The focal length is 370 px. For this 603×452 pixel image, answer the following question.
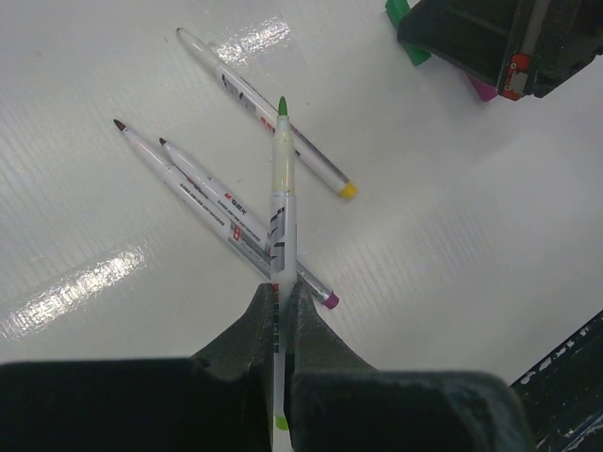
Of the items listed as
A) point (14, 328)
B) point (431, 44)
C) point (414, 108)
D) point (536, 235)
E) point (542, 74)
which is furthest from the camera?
point (536, 235)

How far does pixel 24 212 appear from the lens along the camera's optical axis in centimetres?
17.6

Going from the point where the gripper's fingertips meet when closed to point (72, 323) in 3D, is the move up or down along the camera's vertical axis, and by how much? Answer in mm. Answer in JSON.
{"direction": "down", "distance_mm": 23}

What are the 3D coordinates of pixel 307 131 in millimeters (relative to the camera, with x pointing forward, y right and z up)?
(213, 1, 57)

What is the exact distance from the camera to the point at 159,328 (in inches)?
7.61

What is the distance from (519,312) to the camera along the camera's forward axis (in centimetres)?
25.6

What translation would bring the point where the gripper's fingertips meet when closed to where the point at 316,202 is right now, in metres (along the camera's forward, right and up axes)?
(0.067, 0.014, 0.040)

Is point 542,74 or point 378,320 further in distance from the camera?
point 378,320

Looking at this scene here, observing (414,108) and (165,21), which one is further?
(414,108)

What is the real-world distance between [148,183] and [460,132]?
0.640ft

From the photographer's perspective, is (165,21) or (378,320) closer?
(165,21)

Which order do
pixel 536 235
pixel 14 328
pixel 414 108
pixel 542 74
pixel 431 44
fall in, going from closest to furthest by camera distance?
pixel 542 74, pixel 14 328, pixel 431 44, pixel 414 108, pixel 536 235

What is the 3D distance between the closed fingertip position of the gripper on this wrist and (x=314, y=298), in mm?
66

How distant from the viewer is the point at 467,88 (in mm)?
242

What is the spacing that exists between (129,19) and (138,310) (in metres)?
0.151

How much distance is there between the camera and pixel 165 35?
0.192 m

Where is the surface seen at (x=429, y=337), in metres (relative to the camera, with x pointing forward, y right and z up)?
(0.237, 0.080, -0.070)

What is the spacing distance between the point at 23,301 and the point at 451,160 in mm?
255

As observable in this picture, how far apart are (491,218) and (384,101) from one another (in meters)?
0.108

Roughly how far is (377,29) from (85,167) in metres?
0.185

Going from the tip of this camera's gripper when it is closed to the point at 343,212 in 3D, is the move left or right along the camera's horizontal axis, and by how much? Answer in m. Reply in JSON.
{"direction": "right", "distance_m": 0.030}

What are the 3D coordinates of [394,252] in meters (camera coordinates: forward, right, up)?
(0.229, 0.055, -0.015)

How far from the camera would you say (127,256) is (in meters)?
0.189

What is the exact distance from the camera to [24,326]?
0.581 ft

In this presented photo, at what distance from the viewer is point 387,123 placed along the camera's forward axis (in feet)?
0.744

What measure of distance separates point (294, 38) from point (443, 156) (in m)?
0.118

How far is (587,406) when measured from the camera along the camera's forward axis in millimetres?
270
